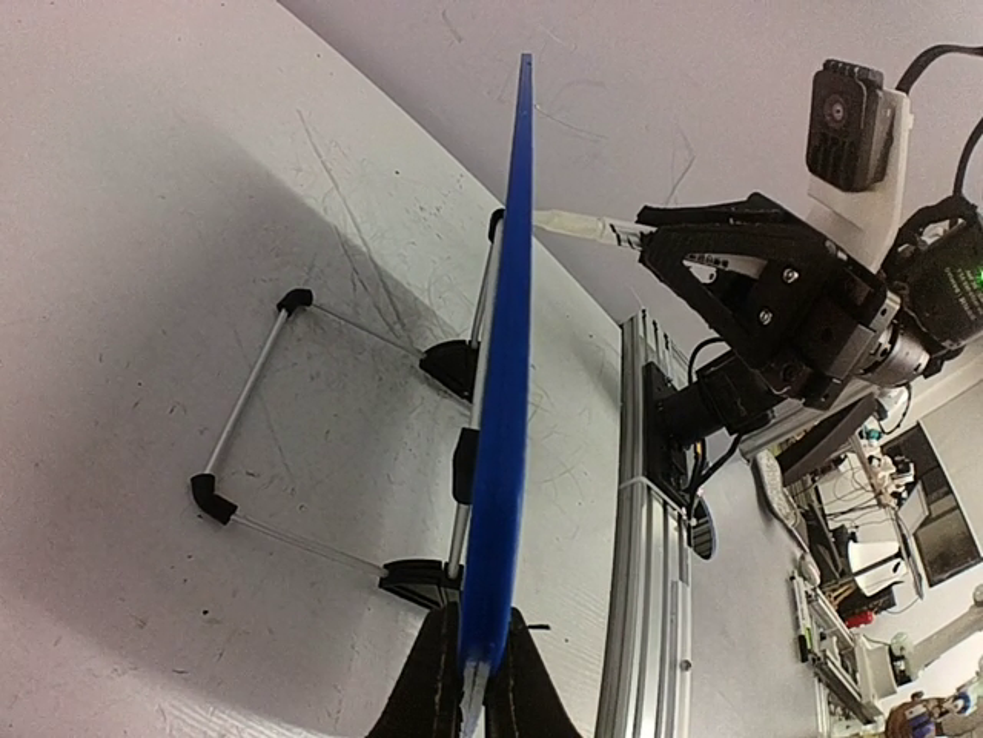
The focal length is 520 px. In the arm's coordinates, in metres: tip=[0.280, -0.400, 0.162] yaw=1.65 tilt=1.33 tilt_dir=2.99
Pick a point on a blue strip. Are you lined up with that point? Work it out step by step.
Blue strip: at (499, 472)
Spot straight below the gripper: (232, 680)
Error right in the image ~ -0.030 m (measured parallel to the ground, though from here the point appears right of the landing spot)
Error up in the image ~ 0.006 m
Image right, in the arm's axes = (cos(yaw), sin(yaw)) = (cos(1.65), sin(1.65)) = (-0.079, 0.997)
Image up, in the arm's axes = (-sin(yaw), cos(yaw)) = (-0.997, -0.079)
Move = error right * image right + error up * image up = -0.030 * (-0.079, 0.997) + 0.006 * (-0.997, -0.079) = (-0.004, -0.030) m
Target = tip + move = (0.280, -0.400) + (-0.004, -0.030) = (0.276, -0.430) m
Distance to move = sqrt((-0.004)**2 + (-0.030)**2) = 0.030 m
Lined up (within 0.02 m)? 0.030 >= 0.02, so no
